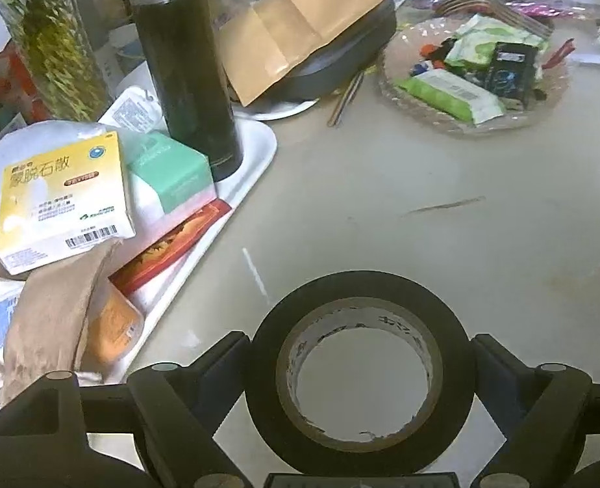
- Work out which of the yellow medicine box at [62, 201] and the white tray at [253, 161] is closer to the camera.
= yellow medicine box
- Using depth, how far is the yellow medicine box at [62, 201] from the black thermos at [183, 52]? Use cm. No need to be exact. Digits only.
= 16
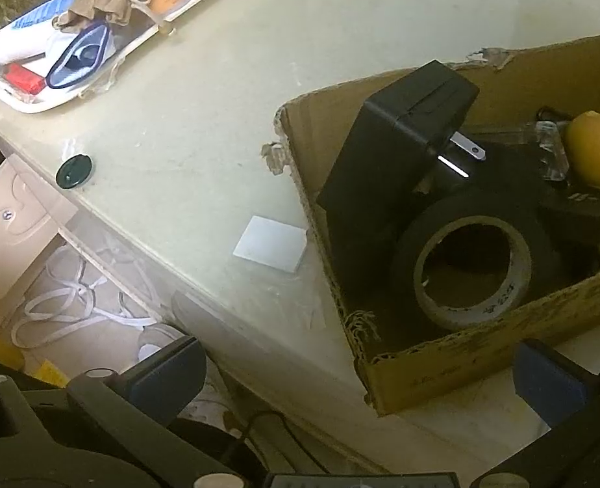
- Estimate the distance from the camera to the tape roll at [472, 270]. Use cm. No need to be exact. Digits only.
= 23
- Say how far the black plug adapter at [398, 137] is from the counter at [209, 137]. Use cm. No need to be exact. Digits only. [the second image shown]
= 20
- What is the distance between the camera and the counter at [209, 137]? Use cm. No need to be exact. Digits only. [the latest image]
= 33
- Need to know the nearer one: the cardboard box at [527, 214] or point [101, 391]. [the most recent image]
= point [101, 391]
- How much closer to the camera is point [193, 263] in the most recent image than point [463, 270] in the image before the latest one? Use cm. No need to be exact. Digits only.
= 8
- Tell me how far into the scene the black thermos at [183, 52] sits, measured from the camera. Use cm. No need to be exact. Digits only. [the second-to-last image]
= 37
